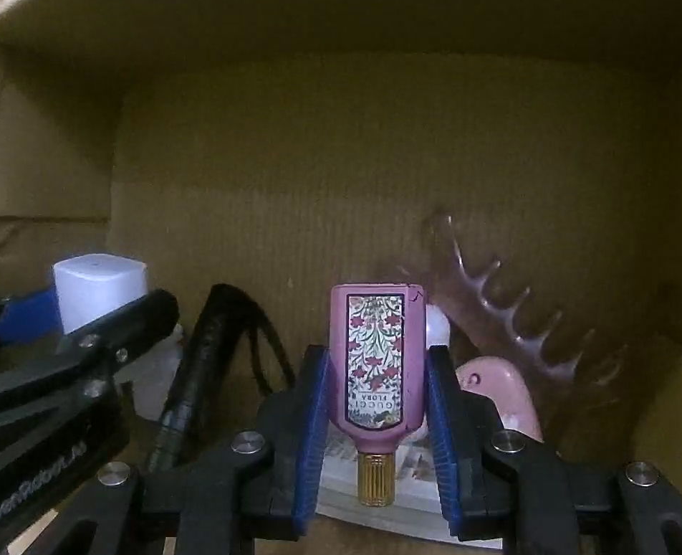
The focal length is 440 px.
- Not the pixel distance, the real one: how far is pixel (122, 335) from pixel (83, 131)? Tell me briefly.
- Straight-line distance, pixel (122, 335) to pixel (83, 131): 0.132 metres.
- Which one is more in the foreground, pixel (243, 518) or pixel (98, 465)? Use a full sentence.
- For pixel (243, 518) versus pixel (98, 465), closer to the camera is pixel (243, 518).
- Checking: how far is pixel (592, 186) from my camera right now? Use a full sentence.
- Pixel (592, 186) appears at a camera distance of 0.134 metres.
